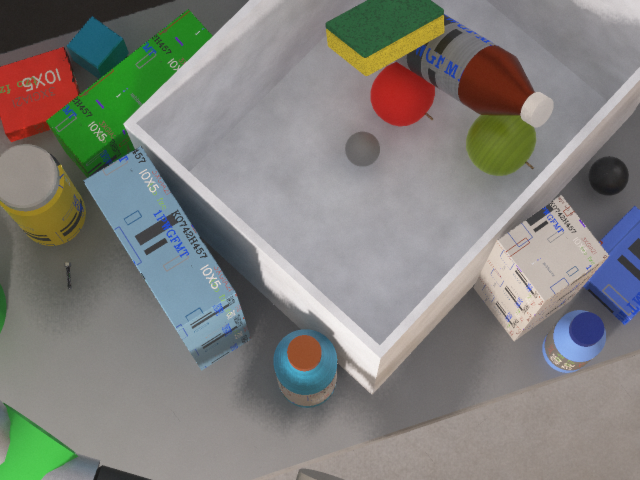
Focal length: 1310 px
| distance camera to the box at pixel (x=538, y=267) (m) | 1.12 |
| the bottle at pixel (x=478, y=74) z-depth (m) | 1.21 |
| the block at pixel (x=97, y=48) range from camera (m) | 1.34 |
